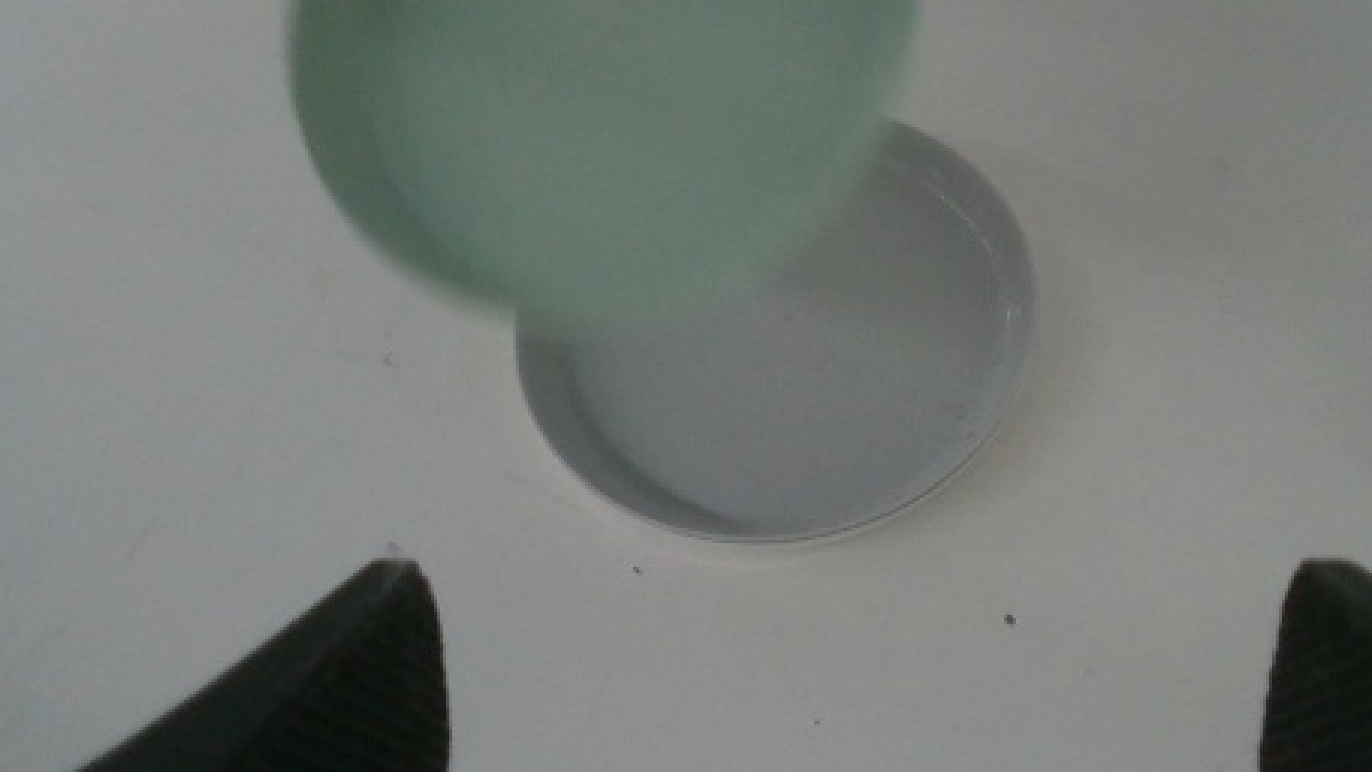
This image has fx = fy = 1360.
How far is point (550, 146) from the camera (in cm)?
40.1
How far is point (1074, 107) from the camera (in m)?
0.544
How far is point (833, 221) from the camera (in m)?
0.517
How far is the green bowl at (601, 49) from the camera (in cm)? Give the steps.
Actual size ≈ 17.6 cm
Edges: (290, 48), (906, 48)
Size in the image = 906 − 290 = 616 px
Distance from the camera = focal length × actual size ÷ size in the image = 1360 × 17.6 ÷ 616 = 38.9 cm
